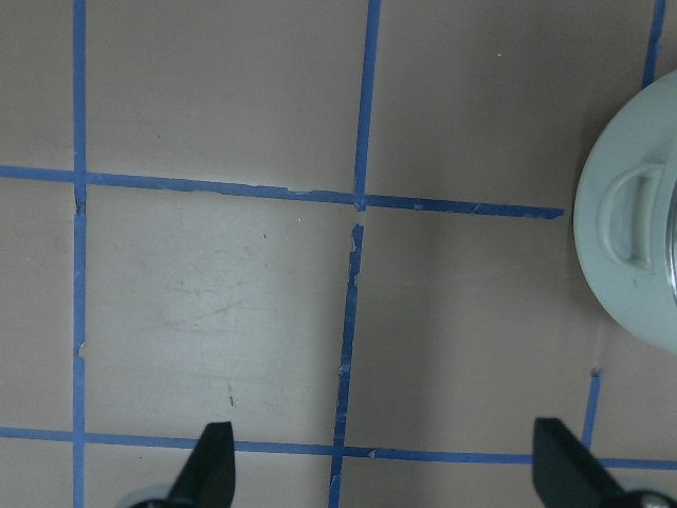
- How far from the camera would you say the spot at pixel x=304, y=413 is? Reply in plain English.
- Looks like 457 mm.
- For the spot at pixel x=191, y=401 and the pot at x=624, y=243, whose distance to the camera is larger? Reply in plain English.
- The spot at pixel x=191, y=401 lies farther out.
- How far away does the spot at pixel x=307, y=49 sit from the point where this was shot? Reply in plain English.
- Somewhere near 407 mm.
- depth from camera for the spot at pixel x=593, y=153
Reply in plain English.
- Approximately 397 mm.
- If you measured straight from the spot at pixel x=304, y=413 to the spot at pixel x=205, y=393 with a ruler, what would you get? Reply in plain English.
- 92 mm or so.
